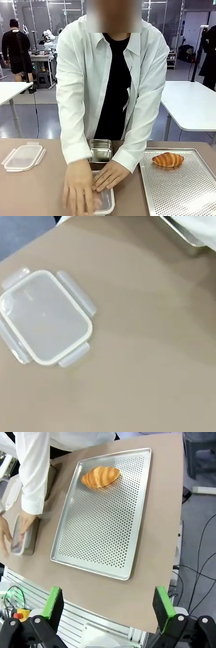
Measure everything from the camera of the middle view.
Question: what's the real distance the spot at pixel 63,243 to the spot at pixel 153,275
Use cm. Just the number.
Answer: 20.6

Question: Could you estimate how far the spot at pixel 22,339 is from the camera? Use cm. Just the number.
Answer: 64.7

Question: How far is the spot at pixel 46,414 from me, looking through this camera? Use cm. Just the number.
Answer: 59.9

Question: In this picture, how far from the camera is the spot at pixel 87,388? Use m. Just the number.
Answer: 0.614

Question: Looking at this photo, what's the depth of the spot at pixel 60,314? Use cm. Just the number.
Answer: 66.6

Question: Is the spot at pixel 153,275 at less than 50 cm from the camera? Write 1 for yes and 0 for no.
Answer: 0

